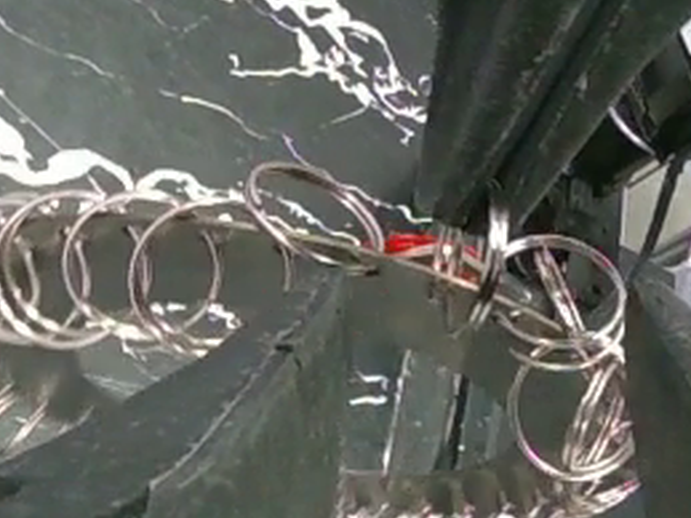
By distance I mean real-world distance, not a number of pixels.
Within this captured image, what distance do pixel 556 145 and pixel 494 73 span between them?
0.015 meters

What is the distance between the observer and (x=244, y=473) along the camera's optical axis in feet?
0.286

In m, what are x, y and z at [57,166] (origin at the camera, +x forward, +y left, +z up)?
(0.457, 0.119, 0.039)

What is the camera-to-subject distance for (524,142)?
0.137 meters

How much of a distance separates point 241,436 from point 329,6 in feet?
1.619

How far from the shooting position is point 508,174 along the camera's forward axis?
0.141 metres

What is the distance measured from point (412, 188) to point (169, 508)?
18.71 inches

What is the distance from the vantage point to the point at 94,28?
1.602ft

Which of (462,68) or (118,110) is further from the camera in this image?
(118,110)

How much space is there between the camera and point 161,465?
3.26 inches

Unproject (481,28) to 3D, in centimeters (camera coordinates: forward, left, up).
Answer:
(13.6, -1.8, 3.1)

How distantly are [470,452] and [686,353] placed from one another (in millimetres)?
411

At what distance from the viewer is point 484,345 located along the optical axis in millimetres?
162

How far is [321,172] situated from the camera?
51.6 centimetres

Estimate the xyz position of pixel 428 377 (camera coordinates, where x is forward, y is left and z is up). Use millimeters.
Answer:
(508, -41, -56)

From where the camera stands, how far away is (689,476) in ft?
0.294

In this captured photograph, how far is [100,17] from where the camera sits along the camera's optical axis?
0.492 m

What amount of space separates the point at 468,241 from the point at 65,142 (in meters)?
0.337
